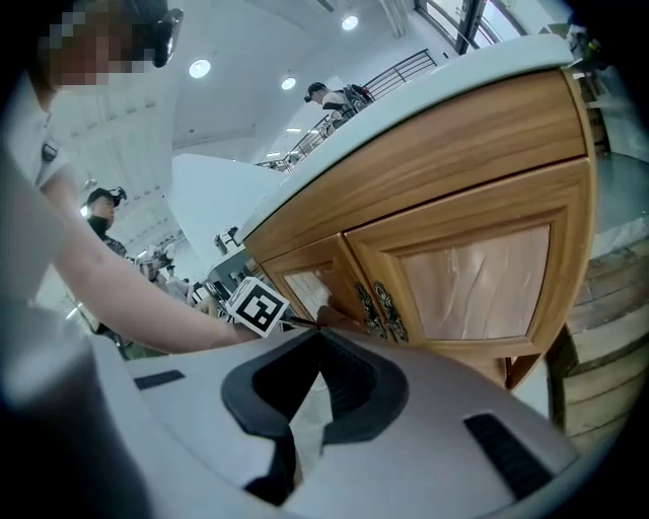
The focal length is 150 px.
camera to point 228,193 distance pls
3.293 metres
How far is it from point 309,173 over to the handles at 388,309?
0.217 metres
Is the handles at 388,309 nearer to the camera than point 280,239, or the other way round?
the handles at 388,309
